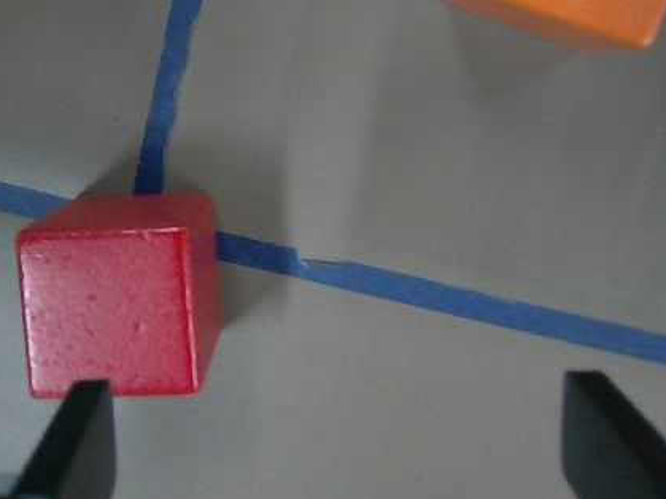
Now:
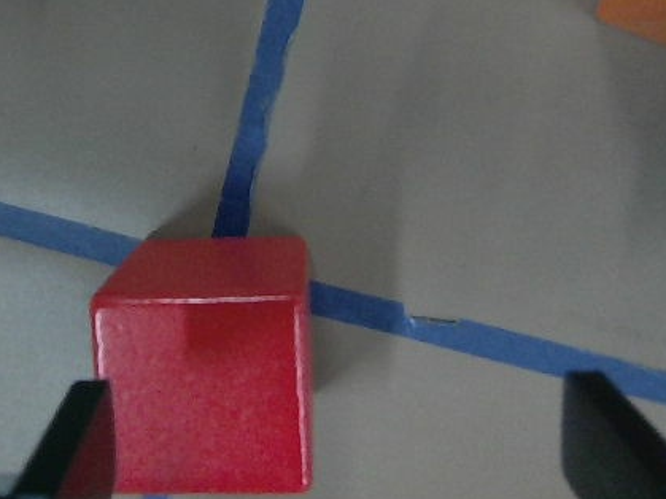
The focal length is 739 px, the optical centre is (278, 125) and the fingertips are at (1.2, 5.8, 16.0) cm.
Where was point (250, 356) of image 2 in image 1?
[148, 279]
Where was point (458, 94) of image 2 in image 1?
[335, 69]
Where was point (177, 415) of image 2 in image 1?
[87, 333]
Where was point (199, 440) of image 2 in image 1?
[106, 353]
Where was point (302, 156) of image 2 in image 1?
[207, 125]
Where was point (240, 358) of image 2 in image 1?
[140, 281]
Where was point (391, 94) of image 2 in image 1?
[279, 70]
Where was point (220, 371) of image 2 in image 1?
[123, 293]
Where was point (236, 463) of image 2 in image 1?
[136, 370]
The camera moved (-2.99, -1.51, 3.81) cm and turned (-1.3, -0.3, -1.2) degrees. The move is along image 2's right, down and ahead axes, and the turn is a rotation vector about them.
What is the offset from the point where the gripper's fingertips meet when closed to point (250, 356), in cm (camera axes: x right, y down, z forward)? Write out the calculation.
Match in image 1: (148, 279)
Lens distortion: small
Corrected for the turn = (148, 279) rotated by (1.3, 0.3, 1.2) degrees = (150, 259)
Disparity in x = 150 - 250 = -100 px
Pixels from centre = 150 - 278 = -128 px
Depth = (focal length × move right - pixels from centre × move ahead) / disparity = (739 × (-2.99) - (-128) × 3.81) / (-100) = (-2209.61 - (-487.68)) / (-100) = -1721.93 / (-100) = 17.2 cm
Right of the camera = (x - centre x) × depth / focal length = (250 - 278) × 17.2 / 739 = -0.7 cm
Down from the camera = (y - centre y) × depth / focal length = (356 - 125) × 17.2 / 739 = 5.4 cm
From the fingertips = (right, down, depth) - fingertips = (-0.7, 5.4, 17.2) - (1.2, 5.8, 16.0) = (-1.9, -0.4, 1.2) cm
Between the fingers? maybe
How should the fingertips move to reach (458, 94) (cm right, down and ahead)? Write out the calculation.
Match in image 1: (335, 69)
Lens distortion: small
Corrected for the turn = (335, 69) rotated by (1.3, 0.3, 1.2) degrees = (340, 53)
Disparity in x = 340 - 458 = -118 px
Pixels from centre = 340 - 278 = 62 px
Depth = (focal length × move right - pixels from centre × move ahead) / disparity = (739 × (-2.99) - 62 × 3.81) / (-118) = (-2209.61 - 236.22) / (-118) = -2445.83 / (-118) = 20.7 cm
Right of the camera = (x - centre x) × depth / focal length = (458 - 278) × 20.7 / 739 = 5.0 cm
Down from the camera = (y - centre y) × depth / focal length = (94 - 125) × 20.7 / 739 = -0.9 cm
From the fingertips = (right, down, depth) - fingertips = (5.0, -0.9, 20.7) - (1.2, 5.8, 16.0) = (3.8, -6.7, 4.7) cm
Between the fingers? no
